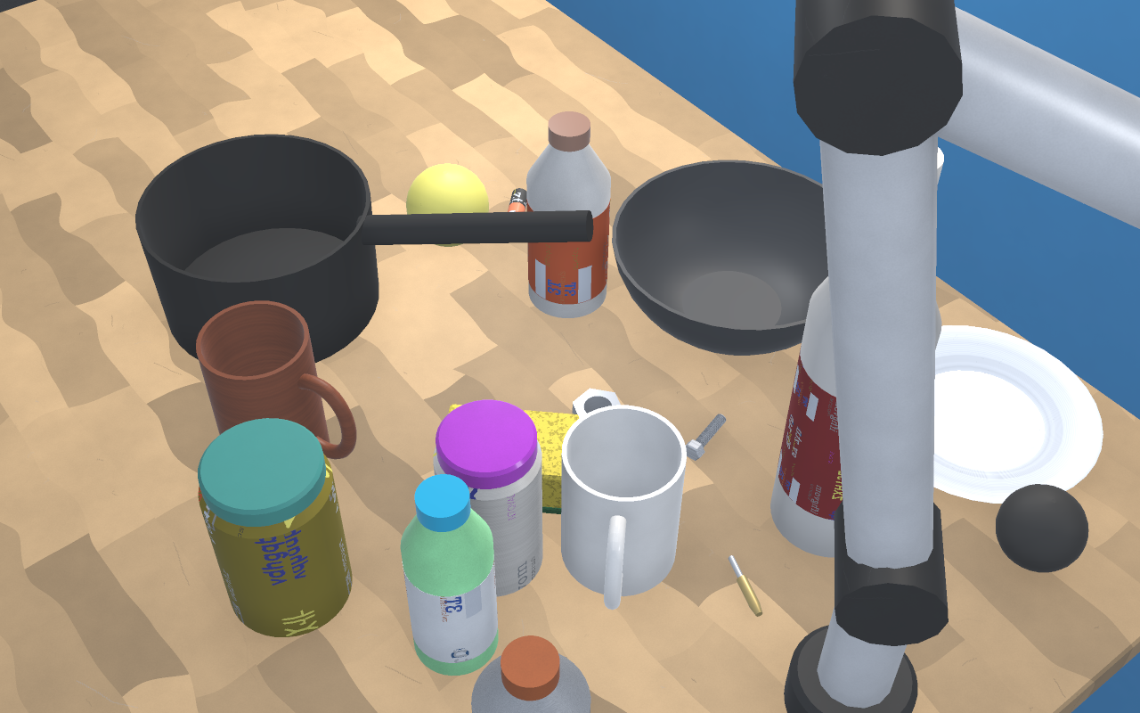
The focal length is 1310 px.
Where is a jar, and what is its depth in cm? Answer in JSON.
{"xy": [275, 526], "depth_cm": 73.7}
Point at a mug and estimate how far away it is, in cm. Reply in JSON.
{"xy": [278, 391], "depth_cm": 83.3}
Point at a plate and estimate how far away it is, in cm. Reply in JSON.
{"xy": [1008, 417], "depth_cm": 94.4}
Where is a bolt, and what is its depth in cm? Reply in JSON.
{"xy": [704, 438], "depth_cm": 92.1}
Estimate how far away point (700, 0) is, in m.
1.498
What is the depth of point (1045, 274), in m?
1.263
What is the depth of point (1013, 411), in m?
0.948
